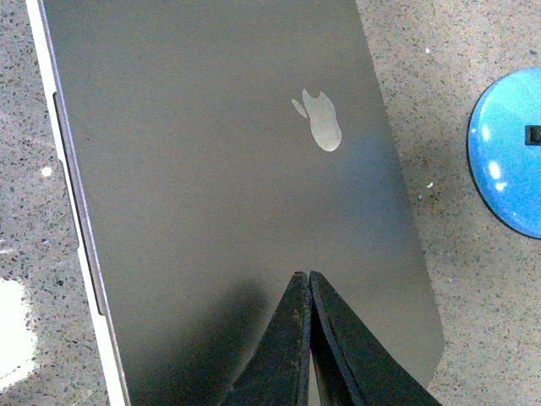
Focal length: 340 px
lid pixel = (211,168)
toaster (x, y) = Can't see any toaster.
